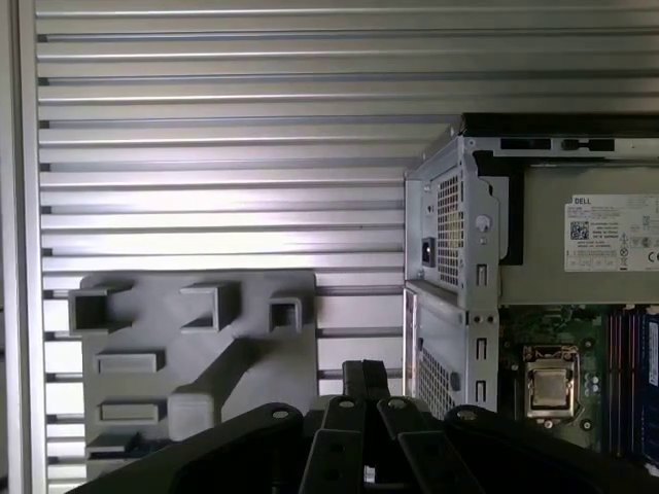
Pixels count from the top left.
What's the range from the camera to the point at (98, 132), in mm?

377

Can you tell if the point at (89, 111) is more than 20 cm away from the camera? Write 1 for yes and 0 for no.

1

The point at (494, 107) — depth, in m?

0.373

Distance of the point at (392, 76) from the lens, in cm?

37.3

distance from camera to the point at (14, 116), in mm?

378

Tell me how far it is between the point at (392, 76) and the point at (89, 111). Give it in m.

0.285

